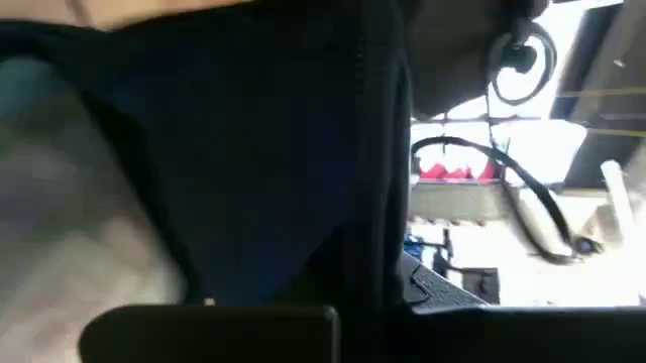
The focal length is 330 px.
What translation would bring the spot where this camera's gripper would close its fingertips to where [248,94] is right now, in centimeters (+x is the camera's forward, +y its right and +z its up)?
(4.4, -4.6, 6.0)

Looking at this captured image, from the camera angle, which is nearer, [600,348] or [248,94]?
[600,348]

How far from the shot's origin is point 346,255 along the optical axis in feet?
0.256

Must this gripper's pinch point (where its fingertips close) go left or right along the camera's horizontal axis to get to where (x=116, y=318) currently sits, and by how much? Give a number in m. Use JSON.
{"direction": "left", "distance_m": 0.032}

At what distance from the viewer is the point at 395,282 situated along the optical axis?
67mm

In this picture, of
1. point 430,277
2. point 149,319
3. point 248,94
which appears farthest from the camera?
point 248,94

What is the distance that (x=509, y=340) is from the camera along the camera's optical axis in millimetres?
35

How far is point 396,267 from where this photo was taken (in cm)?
7.2

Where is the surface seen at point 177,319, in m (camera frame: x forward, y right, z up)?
(0.034, -0.015, -0.014)

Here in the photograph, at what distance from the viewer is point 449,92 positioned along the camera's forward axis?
16.4 centimetres

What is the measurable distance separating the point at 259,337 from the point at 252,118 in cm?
13.2

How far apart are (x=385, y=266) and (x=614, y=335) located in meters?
0.042

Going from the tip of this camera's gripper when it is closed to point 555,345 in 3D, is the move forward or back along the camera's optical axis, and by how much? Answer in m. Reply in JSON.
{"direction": "back", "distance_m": 0.074}

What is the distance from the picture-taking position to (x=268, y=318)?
0.034 metres

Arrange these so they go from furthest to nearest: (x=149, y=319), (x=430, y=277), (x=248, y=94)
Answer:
(x=248, y=94)
(x=430, y=277)
(x=149, y=319)

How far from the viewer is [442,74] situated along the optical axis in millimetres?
156

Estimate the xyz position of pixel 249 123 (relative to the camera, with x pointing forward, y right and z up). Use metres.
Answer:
(0.156, -0.035, 0.028)

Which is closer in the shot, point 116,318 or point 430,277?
point 116,318

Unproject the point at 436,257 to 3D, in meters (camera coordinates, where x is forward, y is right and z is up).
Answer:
(3.532, 1.229, -0.814)

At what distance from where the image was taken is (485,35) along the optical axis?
0.488ft

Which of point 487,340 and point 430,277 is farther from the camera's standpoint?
point 430,277

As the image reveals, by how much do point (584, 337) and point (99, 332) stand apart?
0.052 metres

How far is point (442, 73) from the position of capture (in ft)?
0.510

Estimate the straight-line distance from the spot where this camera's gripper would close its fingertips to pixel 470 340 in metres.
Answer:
0.072

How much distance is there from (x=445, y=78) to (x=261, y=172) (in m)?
0.101
